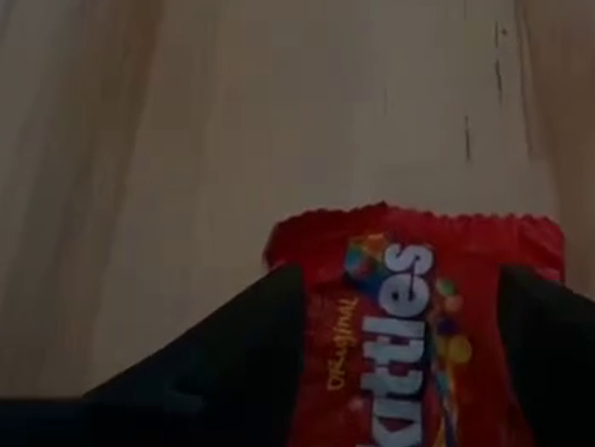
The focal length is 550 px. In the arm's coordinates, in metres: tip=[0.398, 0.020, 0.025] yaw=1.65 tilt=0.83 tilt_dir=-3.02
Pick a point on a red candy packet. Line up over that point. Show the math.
Red candy packet: pixel (410, 429)
Where the gripper would land: (408, 306)
Gap right in the image ≈ -0.001 m
Gap up in the image ≈ -0.024 m
Image right, in the arm's axes = (cos(yaw), sin(yaw)) = (cos(1.65), sin(1.65)) = (-0.079, 0.997)
Image up, in the arm's axes = (-sin(yaw), cos(yaw)) = (-0.997, -0.079)
Move = gap right × image right + gap up × image up = -0.001 × (-0.079, 0.997) + (-0.024) × (-0.997, -0.079) = (0.024, 0.001) m
New position = tip + move = (0.398, 0.020) + (0.024, 0.001) = (0.422, 0.021) m
Length of the move = √(0.024² + 0.001²) = 0.024 m
Lined up before the move (within 0.02 m)? 0.024 ≥ 0.02, so no
